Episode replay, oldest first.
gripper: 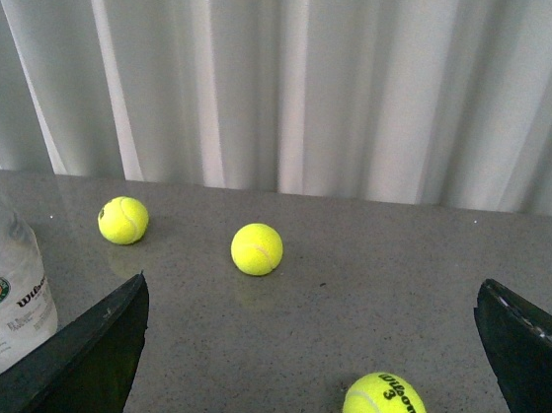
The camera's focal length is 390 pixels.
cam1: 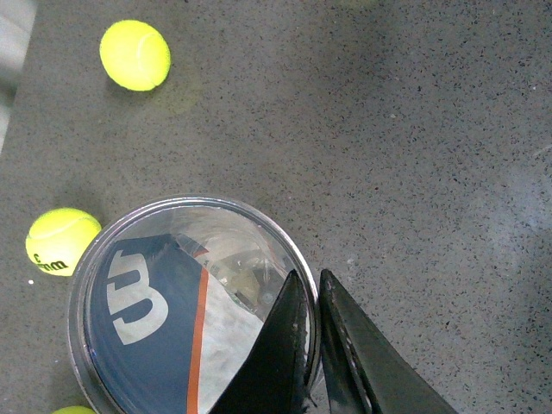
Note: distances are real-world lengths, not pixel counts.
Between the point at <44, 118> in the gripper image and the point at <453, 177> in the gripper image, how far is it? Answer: about 71.9 cm
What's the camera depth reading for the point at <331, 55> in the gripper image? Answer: about 57.5 cm
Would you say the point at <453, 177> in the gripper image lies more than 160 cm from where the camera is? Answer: no
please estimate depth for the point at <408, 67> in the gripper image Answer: about 57.4 cm
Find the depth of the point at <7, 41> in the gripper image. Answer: about 63.3 cm
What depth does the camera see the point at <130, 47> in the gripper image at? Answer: about 60.5 cm
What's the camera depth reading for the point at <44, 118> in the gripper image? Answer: about 66.8 cm
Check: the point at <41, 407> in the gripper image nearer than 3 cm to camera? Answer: no
